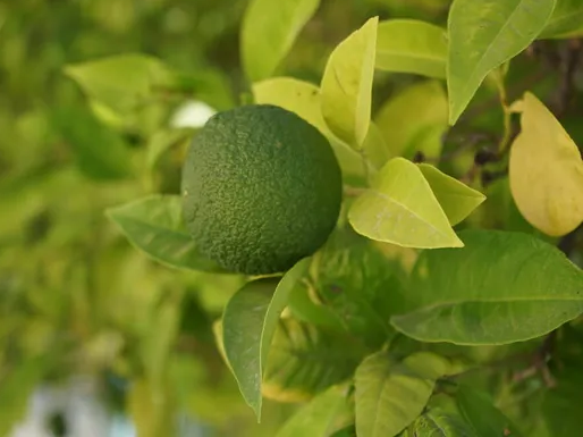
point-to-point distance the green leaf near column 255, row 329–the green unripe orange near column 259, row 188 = 5.5 cm
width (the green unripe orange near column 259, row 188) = 6.2 cm
